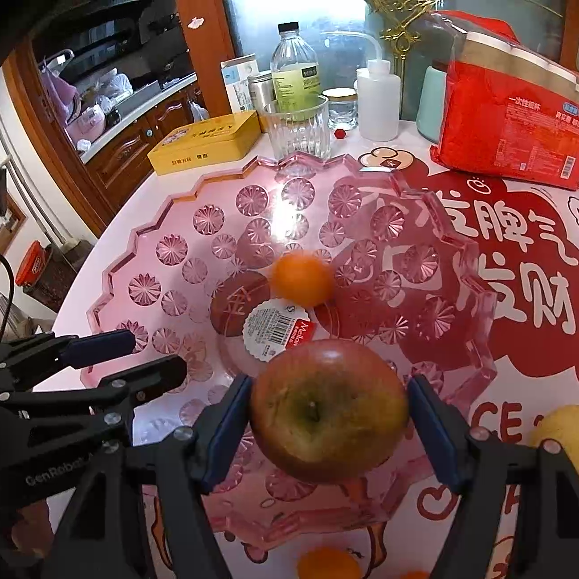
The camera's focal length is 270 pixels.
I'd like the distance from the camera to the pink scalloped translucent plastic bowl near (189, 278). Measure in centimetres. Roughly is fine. That's 21 centimetres.
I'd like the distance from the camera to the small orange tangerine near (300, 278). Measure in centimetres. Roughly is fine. That's 19 centimetres.
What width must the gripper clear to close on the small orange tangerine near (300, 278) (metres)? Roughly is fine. It measures about 0.05 metres.
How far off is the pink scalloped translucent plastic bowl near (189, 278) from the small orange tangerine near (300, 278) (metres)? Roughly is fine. roughly 0.10 metres
